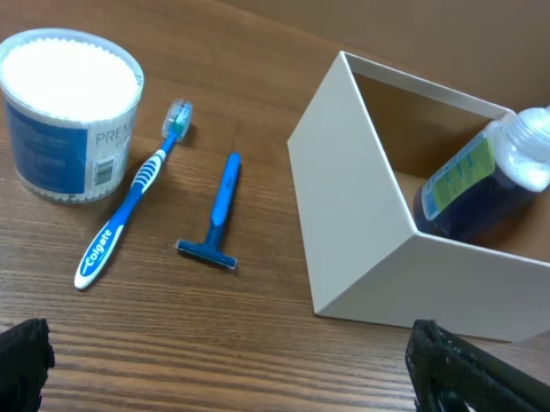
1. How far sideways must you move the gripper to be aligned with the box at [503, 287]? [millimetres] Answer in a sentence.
Lining my fingers up with the box at [503, 287] takes a sideways move of 167 millimetres to the right.
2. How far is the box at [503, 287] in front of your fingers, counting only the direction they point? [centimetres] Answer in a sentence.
Measured along the approach axis, the fingertips are short of the box at [503, 287] by 11.0 centimetres.
